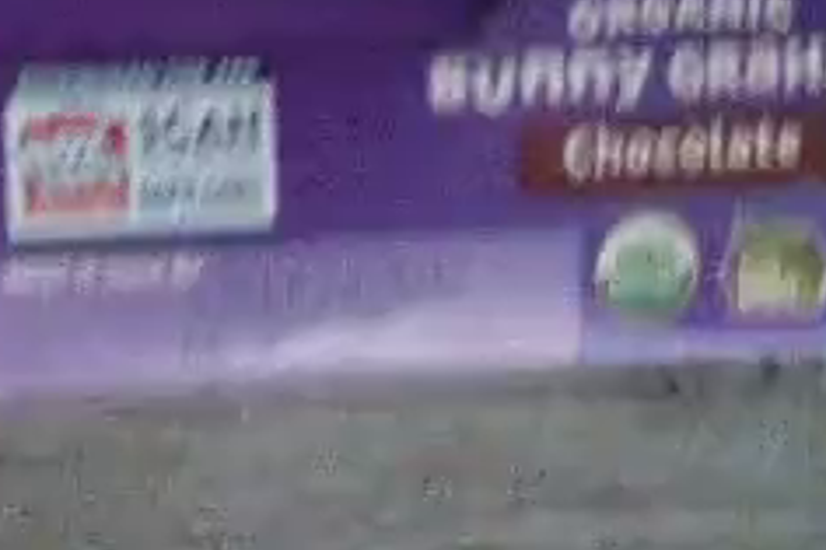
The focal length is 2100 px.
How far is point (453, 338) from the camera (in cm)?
19.5
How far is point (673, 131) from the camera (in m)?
0.195
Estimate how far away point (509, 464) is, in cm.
46.8
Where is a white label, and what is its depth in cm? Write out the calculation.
Position in the image: (166, 145)
Edge pixels: (4, 155), (274, 146)
Apparent span = √((274 − 4)² + (155 − 146)²) = 270 px
True span ≈ 2.5 cm
Depth = focal length × true span ÷ apparent span = 2100 × 2.5 ÷ 270 = 19.4 cm
